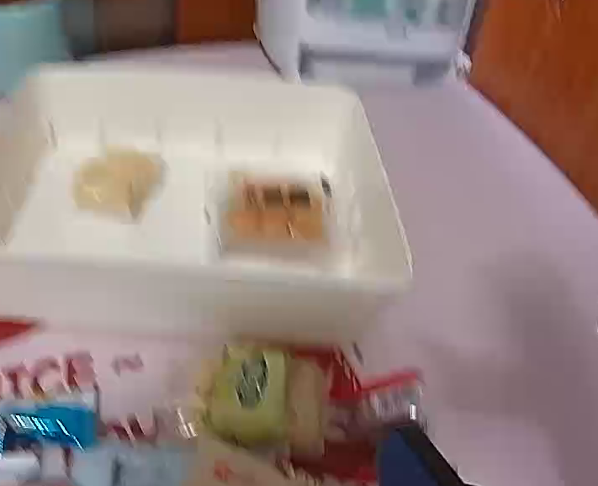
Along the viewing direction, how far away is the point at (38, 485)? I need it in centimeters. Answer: 25.9 centimeters, roughly.
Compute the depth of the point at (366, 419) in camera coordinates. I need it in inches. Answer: Maybe 13.7 inches.
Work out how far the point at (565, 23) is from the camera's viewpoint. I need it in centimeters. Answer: It's roughly 173.4 centimeters from the lens.
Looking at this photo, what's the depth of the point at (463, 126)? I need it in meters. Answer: Close to 0.675 meters.
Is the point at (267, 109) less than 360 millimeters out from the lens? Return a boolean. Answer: False
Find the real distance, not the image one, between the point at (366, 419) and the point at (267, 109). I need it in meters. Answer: Close to 0.299 meters.
